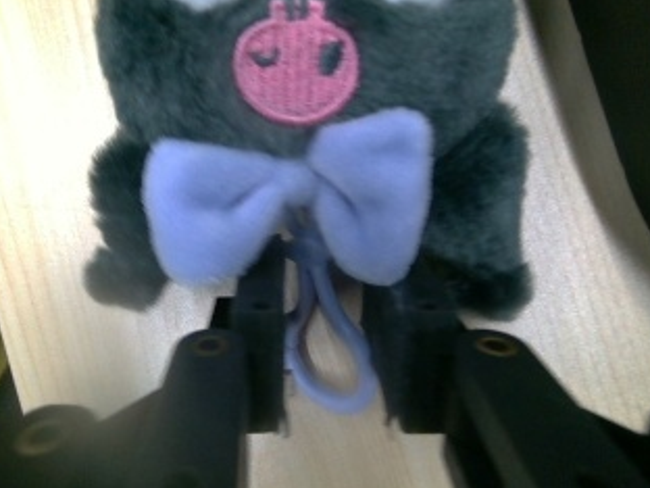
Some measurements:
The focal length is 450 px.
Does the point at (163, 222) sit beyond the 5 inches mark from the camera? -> No
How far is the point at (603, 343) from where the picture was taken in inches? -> 4.3
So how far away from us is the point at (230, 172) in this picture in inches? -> 3.1
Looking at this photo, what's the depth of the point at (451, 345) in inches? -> 2.9
